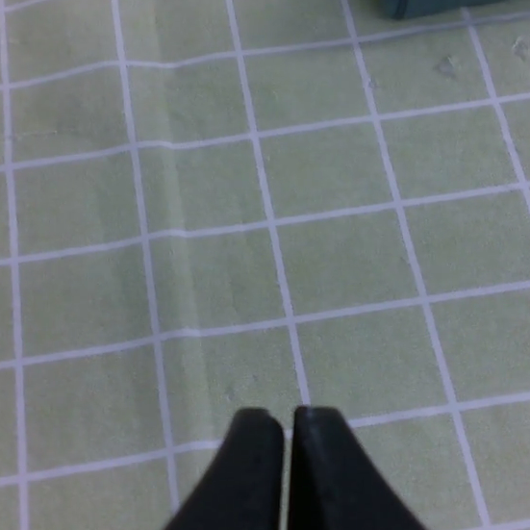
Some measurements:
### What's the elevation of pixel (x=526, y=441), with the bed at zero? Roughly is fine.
It's 0.00 m up.

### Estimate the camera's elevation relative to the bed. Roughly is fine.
The camera is at 0.28 m.

